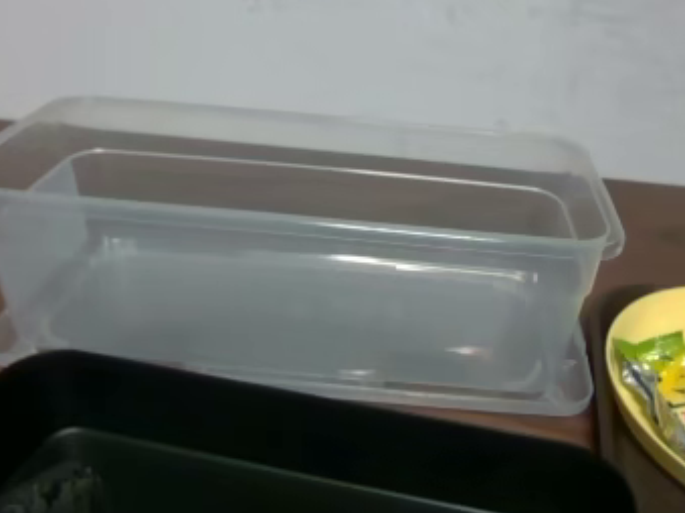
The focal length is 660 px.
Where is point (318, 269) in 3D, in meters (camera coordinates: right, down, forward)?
(-0.011, 0.006, 0.309)

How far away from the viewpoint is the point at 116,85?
2.100 ft

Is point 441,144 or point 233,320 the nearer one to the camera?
point 233,320

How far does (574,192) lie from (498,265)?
0.316 feet

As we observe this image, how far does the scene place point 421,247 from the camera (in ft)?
0.951

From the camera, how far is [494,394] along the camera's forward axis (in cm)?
34.3

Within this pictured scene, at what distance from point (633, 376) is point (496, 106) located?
1.032ft

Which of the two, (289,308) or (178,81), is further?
(178,81)

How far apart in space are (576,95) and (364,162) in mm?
260

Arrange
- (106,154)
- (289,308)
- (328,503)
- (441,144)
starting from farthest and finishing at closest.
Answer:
(106,154)
(441,144)
(289,308)
(328,503)

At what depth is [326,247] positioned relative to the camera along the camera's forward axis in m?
0.300

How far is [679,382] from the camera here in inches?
13.18

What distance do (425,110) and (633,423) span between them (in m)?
0.362

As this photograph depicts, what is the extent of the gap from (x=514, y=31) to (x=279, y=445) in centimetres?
41.1

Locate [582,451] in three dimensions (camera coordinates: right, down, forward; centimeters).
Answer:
(9.8, 8.0, 25.9)

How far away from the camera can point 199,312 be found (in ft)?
1.109

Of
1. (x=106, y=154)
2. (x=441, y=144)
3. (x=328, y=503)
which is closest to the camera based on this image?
(x=328, y=503)

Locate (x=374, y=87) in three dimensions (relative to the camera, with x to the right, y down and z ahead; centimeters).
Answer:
(3.0, -15.3, 59.5)

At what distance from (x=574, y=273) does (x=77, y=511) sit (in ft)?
0.812

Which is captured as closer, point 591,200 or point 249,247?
point 249,247

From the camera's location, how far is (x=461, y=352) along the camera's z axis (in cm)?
33.5

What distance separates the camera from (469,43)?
56.0 cm

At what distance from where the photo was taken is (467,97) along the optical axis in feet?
1.917
